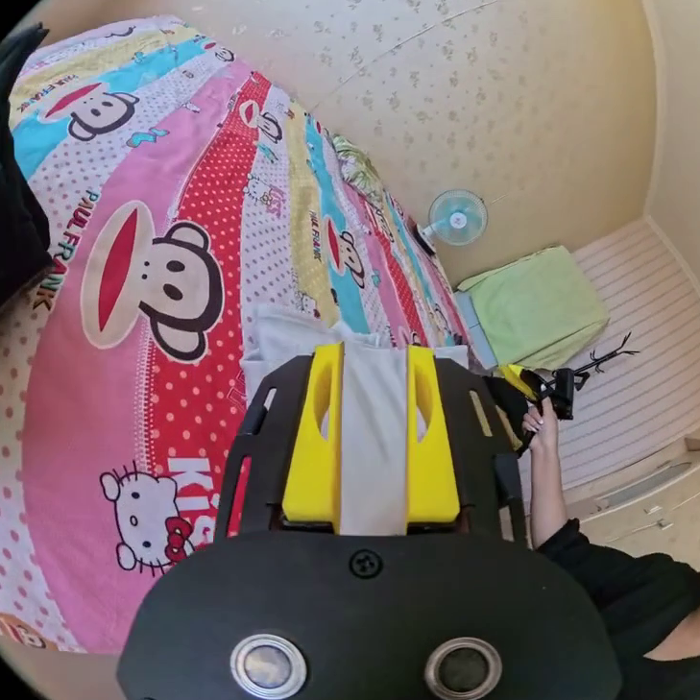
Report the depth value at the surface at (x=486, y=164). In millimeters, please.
1317 mm.
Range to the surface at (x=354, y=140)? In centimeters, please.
116 cm.
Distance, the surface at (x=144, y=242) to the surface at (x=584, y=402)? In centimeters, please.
296 cm.
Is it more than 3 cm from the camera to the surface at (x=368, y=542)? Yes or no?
Yes.
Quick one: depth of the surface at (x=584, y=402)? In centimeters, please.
188 cm.
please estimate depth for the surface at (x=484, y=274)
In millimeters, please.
2282 mm.
